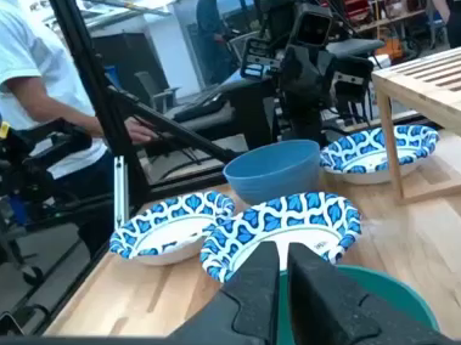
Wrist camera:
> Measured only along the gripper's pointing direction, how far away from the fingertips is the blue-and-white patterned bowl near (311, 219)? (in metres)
approximately 0.367 metres
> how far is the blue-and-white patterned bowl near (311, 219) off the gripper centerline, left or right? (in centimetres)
right 7.0 centimetres
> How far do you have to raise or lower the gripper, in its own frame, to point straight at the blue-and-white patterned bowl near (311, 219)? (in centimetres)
down 15.4 centimetres
